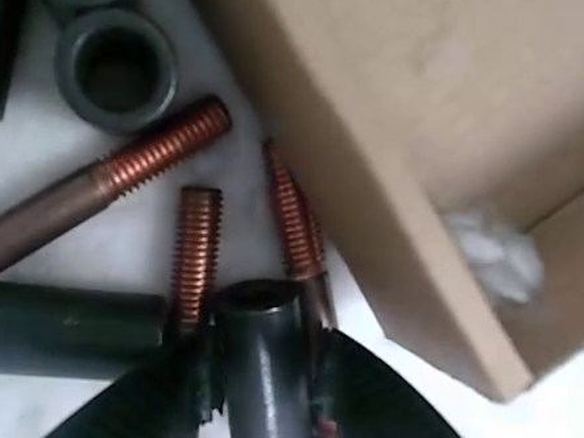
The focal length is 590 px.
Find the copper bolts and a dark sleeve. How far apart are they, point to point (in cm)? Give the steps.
Copper bolts: at (40, 228), depth ≈ 10.5 cm
Dark sleeve: at (265, 393), depth ≈ 11.4 cm
Offset across the image ≈ 5.1 cm
Depth offset = 11.4 - 10.5 = 0.9 cm
Distance = sqrt(offset across the image^2 + depth offset^2) = sqrt(5.1^2 + 0.9^2) = 5.2 cm
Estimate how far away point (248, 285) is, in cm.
12.4
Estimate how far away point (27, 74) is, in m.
0.11
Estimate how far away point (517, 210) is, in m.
0.13
